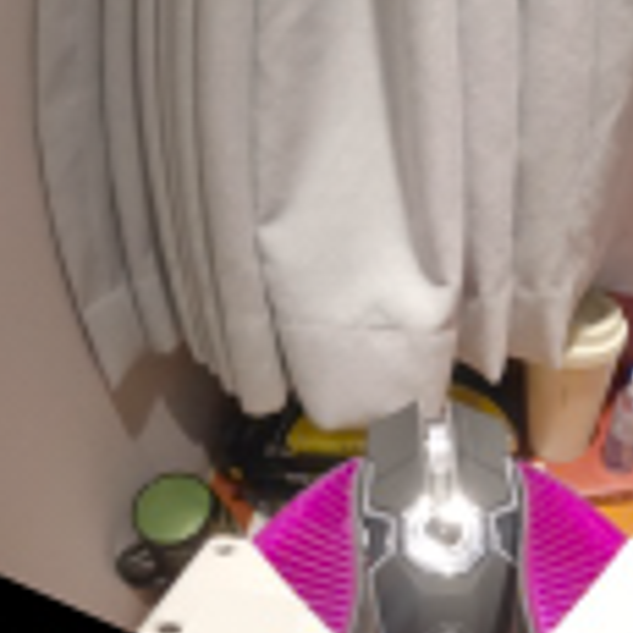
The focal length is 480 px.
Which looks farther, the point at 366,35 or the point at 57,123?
the point at 57,123

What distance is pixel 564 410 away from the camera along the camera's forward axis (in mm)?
379

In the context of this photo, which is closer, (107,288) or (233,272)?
(233,272)

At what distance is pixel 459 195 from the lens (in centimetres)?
23.1

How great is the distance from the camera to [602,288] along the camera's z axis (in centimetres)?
36.5

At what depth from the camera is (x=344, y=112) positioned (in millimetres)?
247

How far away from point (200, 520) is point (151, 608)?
14.1 centimetres

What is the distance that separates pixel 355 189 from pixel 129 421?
299 mm

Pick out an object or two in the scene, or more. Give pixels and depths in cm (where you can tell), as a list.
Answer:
- pale pleated curtain [448, 24]: 19.3 cm
- mouse [443, 547]
- small green round tin [173, 520]: 37.0 cm

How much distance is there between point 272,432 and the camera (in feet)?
1.58

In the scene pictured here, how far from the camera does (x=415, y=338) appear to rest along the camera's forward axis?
258 mm

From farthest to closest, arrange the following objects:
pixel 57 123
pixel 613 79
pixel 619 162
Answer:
pixel 57 123, pixel 619 162, pixel 613 79

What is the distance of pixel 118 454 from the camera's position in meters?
0.39

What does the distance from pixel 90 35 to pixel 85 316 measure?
0.696ft

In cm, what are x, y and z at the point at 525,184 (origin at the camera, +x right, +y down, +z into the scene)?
(11.7, -7.5, 24.8)

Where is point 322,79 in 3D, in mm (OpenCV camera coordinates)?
(-2, -128, 242)

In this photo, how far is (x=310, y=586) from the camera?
114 mm

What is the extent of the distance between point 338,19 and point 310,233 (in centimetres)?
12.2
